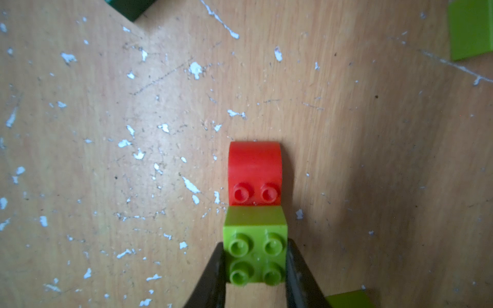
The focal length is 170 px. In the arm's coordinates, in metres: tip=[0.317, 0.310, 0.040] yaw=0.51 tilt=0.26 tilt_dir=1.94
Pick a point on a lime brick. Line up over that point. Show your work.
Lime brick: at (254, 240)
Spot straight below the gripper: (250, 250)
Offset right in the picture ~ 0.001 m
Offset up in the picture ~ 0.013 m
Picture right, in the arm's axes = (cos(yaw), sin(yaw)) = (cos(0.51), sin(0.51)) = (0.873, 0.488)
Picture up, in the arm's axes = (-sin(yaw), cos(yaw)) = (-0.488, 0.873)
Move = offset right * picture right + offset up * picture up = 0.001 * (0.873, 0.488) + 0.013 * (-0.488, 0.873) = (-0.005, 0.012) m
New position = tip + move = (0.317, 0.310) + (-0.005, 0.012) = (0.312, 0.322) m
Distance to move = sqrt((-0.005)**2 + 0.012**2) = 0.013 m
Lined up before the move (within 0.02 m)? 0.013 < 0.02, so yes
